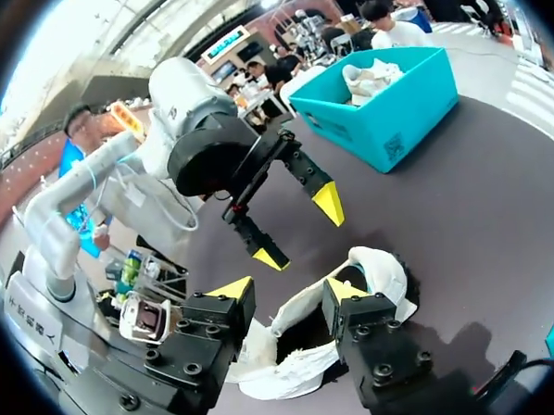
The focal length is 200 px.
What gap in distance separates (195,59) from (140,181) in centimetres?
682.0

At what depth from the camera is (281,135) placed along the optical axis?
0.176 meters

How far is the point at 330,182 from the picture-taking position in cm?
16.6

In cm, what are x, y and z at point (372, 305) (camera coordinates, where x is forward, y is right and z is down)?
(7.2, 4.2, 4.4)

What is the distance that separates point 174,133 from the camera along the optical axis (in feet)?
0.704

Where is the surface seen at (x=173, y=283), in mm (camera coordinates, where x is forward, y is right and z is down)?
(1895, -1197, 869)

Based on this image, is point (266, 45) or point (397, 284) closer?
point (397, 284)

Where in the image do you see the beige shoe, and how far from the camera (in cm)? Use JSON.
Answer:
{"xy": [369, 76], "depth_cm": 36.0}

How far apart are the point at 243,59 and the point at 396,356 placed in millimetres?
7182

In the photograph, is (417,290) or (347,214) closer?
(417,290)

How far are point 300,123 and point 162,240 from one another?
841mm

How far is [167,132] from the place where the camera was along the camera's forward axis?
229mm

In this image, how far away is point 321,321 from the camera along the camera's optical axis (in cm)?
24.4

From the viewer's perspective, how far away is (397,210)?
0.262m

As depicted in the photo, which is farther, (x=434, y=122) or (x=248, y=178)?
(x=434, y=122)

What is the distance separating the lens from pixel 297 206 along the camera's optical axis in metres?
0.434

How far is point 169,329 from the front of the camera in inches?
48.80

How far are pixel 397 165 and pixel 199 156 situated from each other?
327 millimetres
